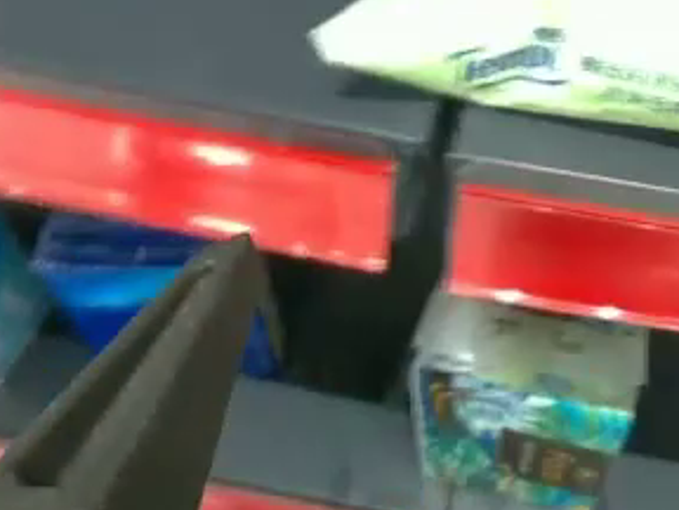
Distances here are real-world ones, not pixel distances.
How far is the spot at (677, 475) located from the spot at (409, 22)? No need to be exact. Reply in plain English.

47 cm or so.

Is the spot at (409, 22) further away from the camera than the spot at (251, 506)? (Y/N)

N

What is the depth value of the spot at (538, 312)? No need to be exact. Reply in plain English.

It's about 45 cm away.

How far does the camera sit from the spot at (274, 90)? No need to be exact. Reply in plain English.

That's 28 cm.

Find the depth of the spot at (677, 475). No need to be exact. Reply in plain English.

56 cm or so.

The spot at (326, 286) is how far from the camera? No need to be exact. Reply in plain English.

Around 73 cm.

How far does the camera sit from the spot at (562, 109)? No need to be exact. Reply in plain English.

Looks like 25 cm.

